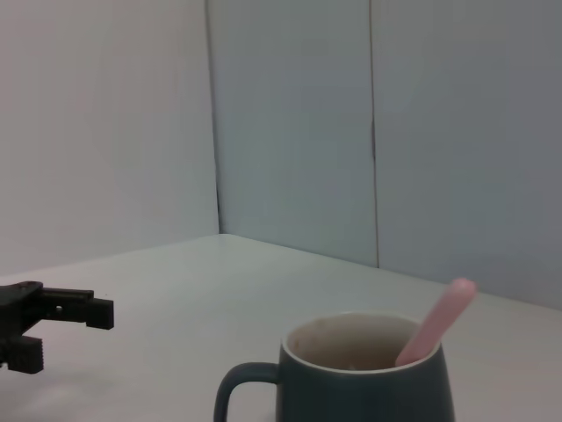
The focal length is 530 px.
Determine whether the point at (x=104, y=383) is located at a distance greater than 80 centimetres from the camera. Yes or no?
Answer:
no
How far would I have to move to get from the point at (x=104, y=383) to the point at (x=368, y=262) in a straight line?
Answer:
37.9 centimetres
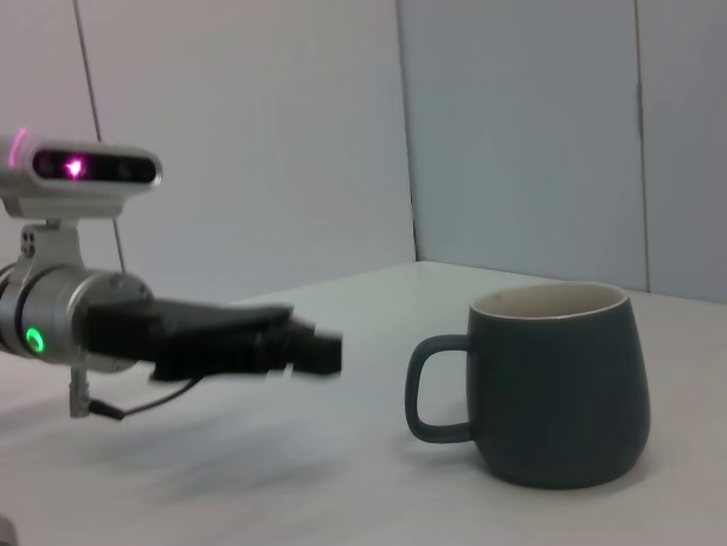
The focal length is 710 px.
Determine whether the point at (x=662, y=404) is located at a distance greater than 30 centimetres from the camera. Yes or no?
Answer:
yes
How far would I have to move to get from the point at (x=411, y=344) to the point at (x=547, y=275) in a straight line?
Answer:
23.6 centimetres
